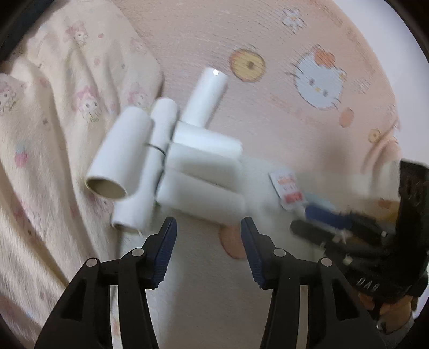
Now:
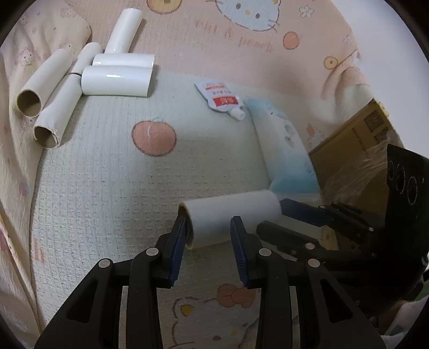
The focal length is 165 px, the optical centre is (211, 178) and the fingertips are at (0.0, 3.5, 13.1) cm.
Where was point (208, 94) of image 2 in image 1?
[281, 189]
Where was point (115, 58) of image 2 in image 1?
[199, 136]
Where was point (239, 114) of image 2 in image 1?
[302, 212]
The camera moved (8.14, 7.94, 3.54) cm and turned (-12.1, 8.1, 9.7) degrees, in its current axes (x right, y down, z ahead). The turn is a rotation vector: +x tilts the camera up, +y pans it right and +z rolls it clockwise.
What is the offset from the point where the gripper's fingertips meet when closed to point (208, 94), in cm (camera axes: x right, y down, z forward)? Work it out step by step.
In image 1: (281, 189)
Lens distortion: too large to triangulate
Depth ≈ 23.8 cm
Right of the camera ≈ -0.4 cm
Down from the camera ≈ -13.4 cm
From the fingertips = (right, down, depth) − fingertips = (-0.4, -13.4, 23.8) − (0.0, 3.5, 13.1) = (-0.4, -16.9, 10.7) cm
Is that point where the fingertips would close? no
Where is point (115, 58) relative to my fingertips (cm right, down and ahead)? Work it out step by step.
In image 1: (199, 136)
Lens distortion: too large to triangulate
Depth ≈ 16.0 cm
Right of the camera ≈ -13.9 cm
Down from the camera ≈ -17.4 cm
From the fingertips = (right, down, depth) − fingertips = (-13.9, -17.4, 16.0) − (0.0, 3.5, 13.1) = (-13.9, -20.9, 2.9) cm
Is that point where the fingertips would close? no
